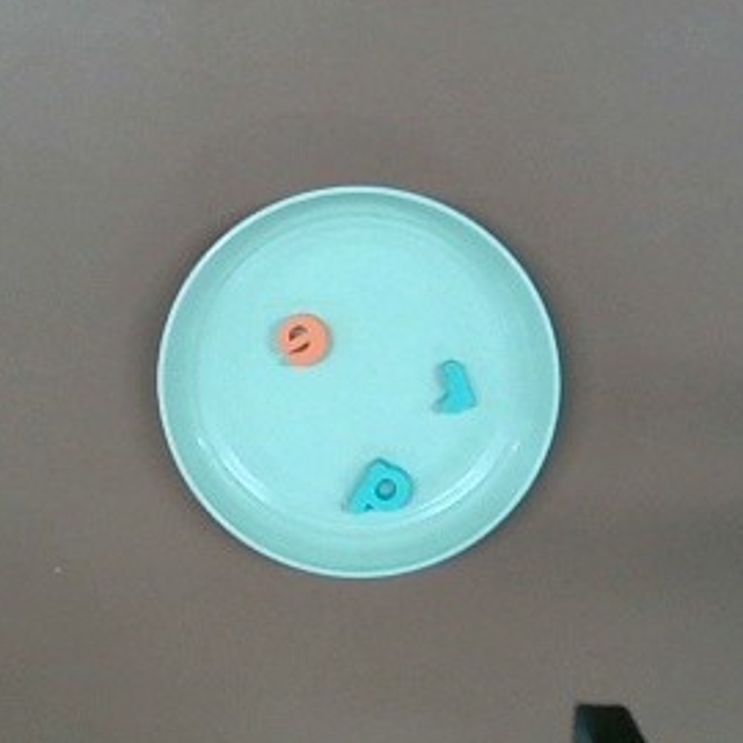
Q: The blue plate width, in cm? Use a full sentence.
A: Width-wise, the blue plate comes in at 19.7 centimeters.
